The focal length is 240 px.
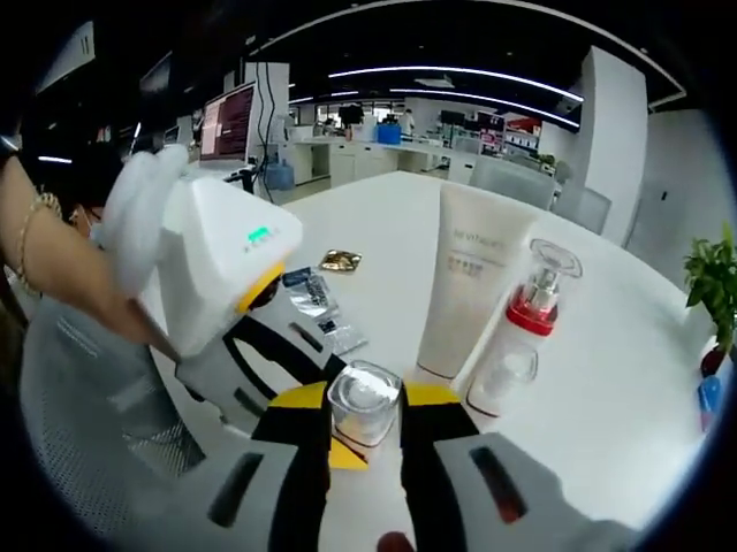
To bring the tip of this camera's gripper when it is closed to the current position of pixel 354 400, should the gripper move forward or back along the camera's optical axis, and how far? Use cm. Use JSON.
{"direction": "back", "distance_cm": 2.9}

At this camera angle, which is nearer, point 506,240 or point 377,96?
point 506,240

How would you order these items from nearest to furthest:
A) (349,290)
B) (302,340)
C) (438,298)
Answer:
(302,340)
(438,298)
(349,290)

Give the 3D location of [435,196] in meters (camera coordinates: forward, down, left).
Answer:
(0.772, -0.271, -0.238)

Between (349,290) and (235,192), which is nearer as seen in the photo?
(235,192)

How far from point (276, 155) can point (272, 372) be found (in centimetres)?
389.5

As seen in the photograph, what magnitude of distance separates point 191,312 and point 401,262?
369mm

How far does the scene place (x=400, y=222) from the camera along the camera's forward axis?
0.56 metres

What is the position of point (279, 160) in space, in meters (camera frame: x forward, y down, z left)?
(3.281, -1.782, 1.344)

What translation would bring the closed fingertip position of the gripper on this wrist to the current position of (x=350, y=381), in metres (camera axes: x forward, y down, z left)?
(-0.023, -0.006, 0.018)

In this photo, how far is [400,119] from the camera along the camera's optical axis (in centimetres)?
470.5

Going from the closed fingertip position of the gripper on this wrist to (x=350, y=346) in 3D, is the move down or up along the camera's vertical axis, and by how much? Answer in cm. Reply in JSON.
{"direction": "down", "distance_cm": 2.5}

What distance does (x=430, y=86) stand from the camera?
4.34 metres

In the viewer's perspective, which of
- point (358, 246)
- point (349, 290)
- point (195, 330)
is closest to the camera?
point (195, 330)

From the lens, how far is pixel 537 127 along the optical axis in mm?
3704

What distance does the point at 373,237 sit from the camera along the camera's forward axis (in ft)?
1.59

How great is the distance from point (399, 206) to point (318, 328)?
0.56 metres

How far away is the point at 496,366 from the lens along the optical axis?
112mm

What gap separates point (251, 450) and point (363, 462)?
4.13 inches

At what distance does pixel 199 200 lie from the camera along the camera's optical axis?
65mm

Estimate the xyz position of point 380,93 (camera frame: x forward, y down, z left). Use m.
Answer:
(4.598, -4.354, -0.347)

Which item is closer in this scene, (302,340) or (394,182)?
(302,340)

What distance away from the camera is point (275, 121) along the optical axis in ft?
10.67

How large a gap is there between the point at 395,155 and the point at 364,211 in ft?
7.78

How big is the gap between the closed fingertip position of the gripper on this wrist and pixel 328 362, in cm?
4.1

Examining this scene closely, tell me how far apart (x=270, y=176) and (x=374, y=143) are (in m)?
1.70

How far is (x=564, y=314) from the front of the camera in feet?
0.98
